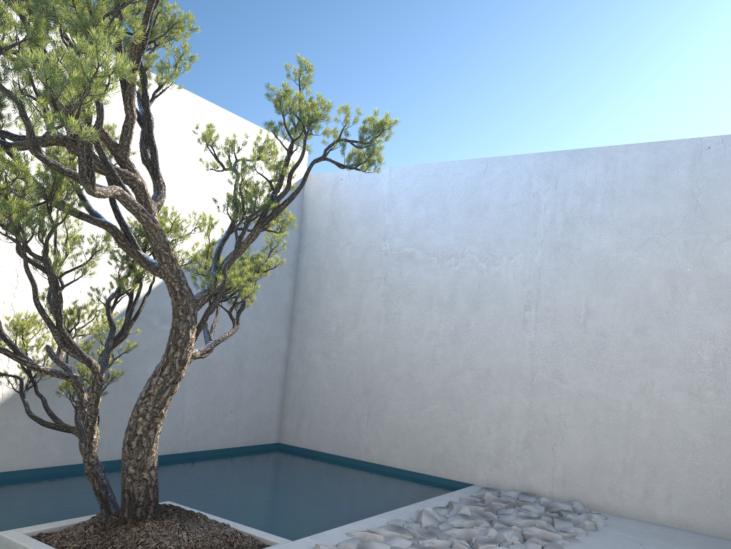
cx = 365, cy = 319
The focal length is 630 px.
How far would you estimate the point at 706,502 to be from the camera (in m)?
4.28

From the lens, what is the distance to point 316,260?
634 cm

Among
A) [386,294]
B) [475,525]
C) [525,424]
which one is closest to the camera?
[475,525]

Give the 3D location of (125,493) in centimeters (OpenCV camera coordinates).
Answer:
(-114, 82, 299)

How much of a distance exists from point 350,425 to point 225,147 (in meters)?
3.06

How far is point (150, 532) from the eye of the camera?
2935 mm

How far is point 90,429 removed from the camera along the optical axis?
3.25m

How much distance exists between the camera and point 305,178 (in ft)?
11.0

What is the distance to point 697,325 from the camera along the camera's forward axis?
441 centimetres

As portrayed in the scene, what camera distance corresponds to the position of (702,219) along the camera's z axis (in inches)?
175

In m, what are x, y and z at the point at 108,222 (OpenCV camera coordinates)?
(-1.30, -0.49, 3.19)

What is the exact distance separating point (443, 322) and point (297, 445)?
198cm

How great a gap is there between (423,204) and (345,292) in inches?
44.3

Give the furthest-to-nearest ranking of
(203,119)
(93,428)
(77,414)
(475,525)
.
1. (203,119)
2. (475,525)
3. (77,414)
4. (93,428)

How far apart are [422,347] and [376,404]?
0.70 meters

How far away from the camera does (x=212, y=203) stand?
5.49 m

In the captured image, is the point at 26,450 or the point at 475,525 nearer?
the point at 475,525

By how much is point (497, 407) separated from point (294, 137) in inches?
113

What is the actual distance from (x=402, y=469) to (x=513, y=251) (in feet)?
6.96

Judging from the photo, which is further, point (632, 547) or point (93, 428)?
point (632, 547)

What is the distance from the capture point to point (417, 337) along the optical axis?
562 cm

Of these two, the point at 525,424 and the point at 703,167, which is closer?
the point at 703,167

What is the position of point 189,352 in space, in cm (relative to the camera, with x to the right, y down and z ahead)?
(-86, 15, 307)
